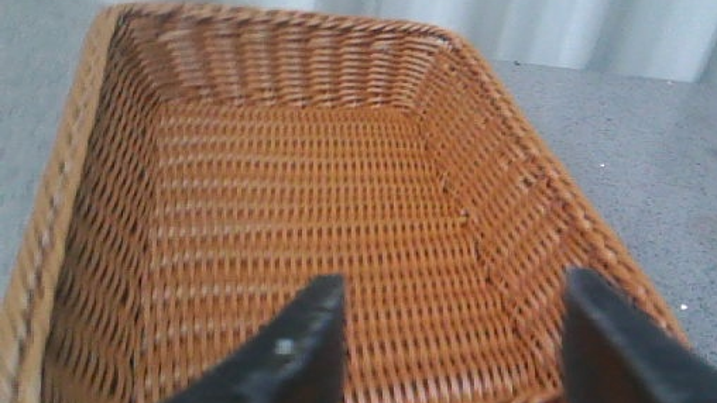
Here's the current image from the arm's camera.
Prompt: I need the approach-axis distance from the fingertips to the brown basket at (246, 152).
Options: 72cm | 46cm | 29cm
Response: 29cm

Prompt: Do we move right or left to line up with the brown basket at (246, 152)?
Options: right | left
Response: left

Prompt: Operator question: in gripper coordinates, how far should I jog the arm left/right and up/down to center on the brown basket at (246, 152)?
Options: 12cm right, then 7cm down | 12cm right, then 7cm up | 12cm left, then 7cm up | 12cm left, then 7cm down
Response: 12cm left, then 7cm down

